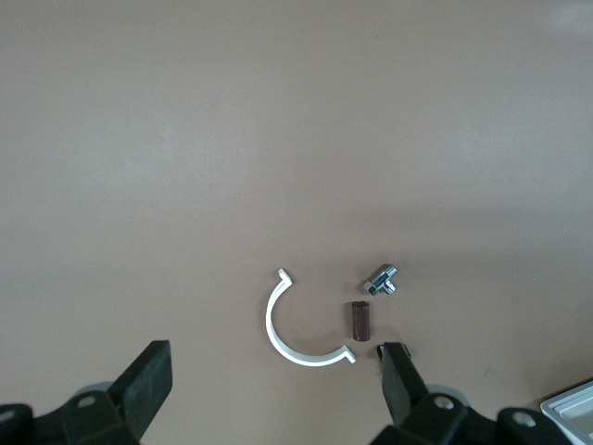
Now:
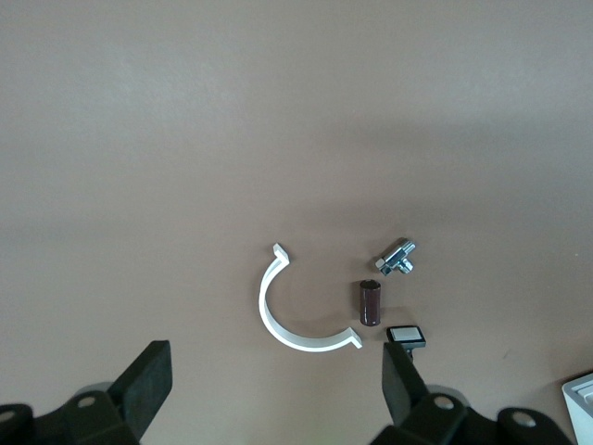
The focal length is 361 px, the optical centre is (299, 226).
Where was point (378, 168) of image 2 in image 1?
[363, 206]
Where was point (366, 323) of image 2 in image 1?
[358, 339]
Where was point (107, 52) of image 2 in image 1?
[157, 118]
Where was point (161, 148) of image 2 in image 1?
[192, 190]
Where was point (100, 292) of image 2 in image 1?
[130, 310]
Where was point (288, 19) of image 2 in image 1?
[292, 96]
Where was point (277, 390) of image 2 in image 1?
[280, 407]
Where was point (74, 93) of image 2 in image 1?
[129, 148]
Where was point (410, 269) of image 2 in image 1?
[393, 290]
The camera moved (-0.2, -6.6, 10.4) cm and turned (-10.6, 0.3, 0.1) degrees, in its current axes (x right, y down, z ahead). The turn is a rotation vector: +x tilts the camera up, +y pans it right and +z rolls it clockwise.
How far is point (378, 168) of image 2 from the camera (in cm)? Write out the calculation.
In image 1: (363, 206)
Lens distortion: small
With the camera's turn undone = (363, 206) rotated by (10.6, -0.3, -0.1) degrees = (363, 137)
Shift in y = 137 - 168 = -31 px
Pixels from centre = 137 - 226 = -89 px
Depth = (focal length × move down - pixels from centre × move ahead) / shift = (361 × (-6.6) - (-89) × 10.4) / (-31) = (-2382.6 - (-925.6)) / (-31) = -1457 / (-31) = 47.0 cm
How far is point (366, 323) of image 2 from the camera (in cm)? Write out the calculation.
In image 1: (358, 339)
Lens distortion: small
With the camera's turn undone = (358, 339) rotated by (10.6, -0.3, -0.1) degrees = (354, 269)
Shift in y = 269 - 323 = -54 px
Pixels from centre = 269 - 226 = 43 px
Depth = (focal length × move down - pixels from centre × move ahead) / shift = (361 × (-6.6) - 43 × 10.4) / (-54) = (-2382.6 - 447.2) / (-54) = -2829.8 / (-54) = 52.4 cm
